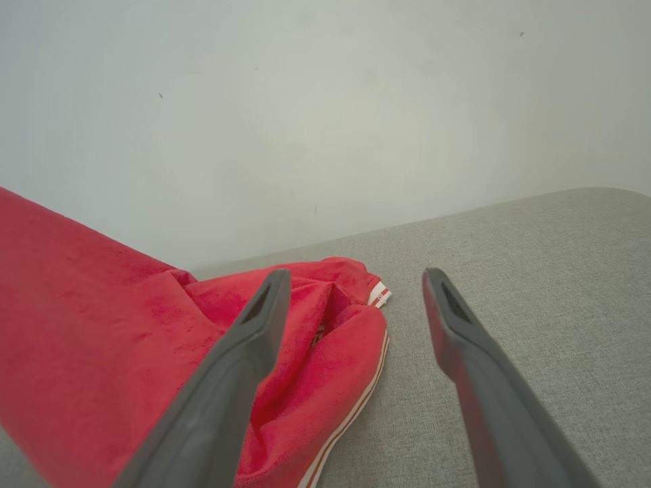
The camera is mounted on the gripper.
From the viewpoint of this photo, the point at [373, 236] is 0.412 m away.
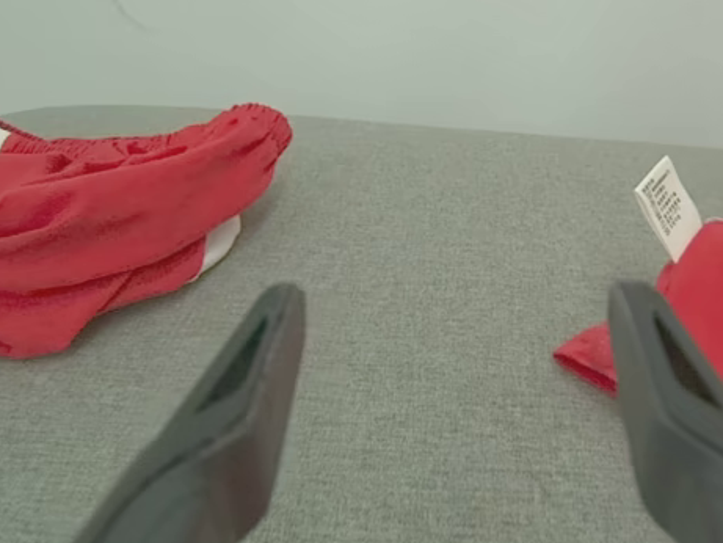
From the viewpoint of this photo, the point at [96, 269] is 0.265 m away.
